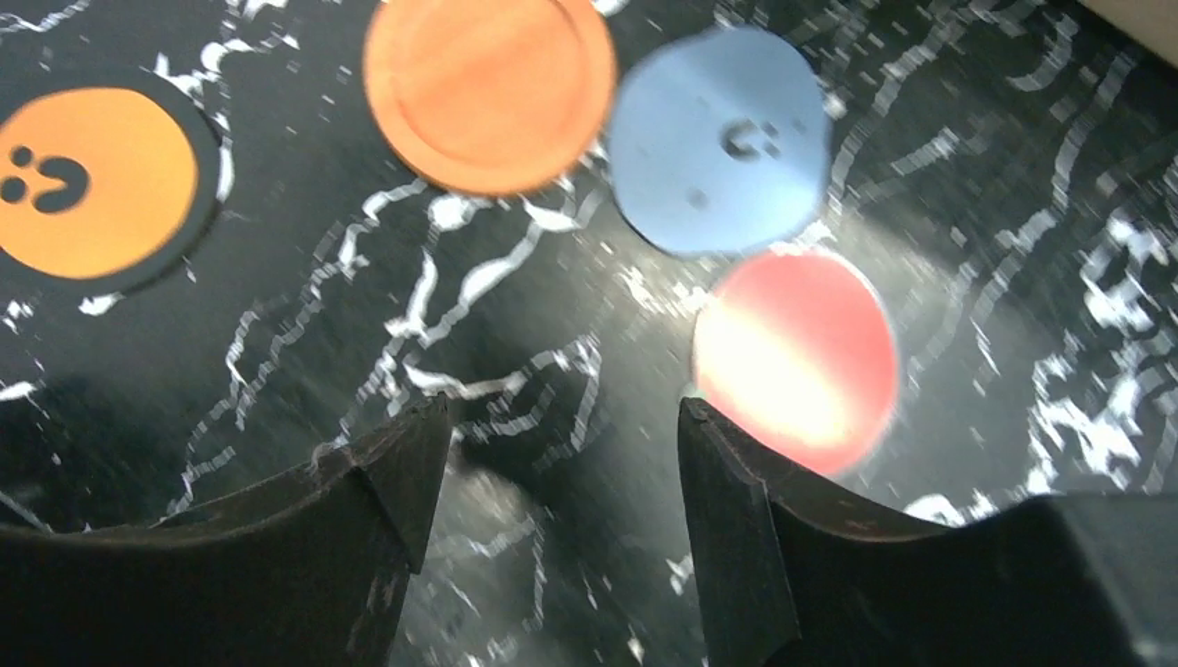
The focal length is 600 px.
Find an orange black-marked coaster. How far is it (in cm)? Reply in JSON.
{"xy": [97, 181], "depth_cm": 21.4}
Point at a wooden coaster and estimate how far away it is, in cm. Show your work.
Location: (489, 91)
Endpoints: (367, 98), (611, 98)
Apparent size = 611 - 367 = 244 px
True size: about 8.8 cm
Distance from the camera = focal length * true size / apparent size = 600 * 8.8 / 244 = 21.6 cm
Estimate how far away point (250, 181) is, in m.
0.219
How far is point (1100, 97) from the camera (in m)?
0.232
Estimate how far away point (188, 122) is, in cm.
21.6
